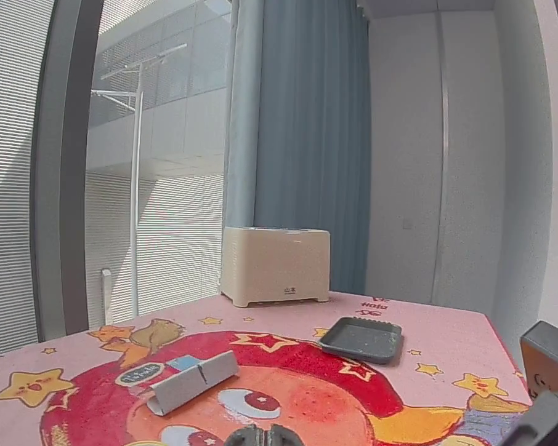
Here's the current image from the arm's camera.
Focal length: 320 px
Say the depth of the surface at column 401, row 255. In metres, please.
Approximately 2.620 m.
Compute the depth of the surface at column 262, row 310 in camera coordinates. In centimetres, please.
Approximately 60.9 cm.
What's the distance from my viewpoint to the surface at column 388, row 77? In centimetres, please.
270.7 cm or so.
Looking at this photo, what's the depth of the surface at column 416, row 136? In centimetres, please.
Around 259.5 cm.
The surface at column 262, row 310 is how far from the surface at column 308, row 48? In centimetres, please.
Close to 141.0 cm.
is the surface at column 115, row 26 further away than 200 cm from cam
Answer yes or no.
No.
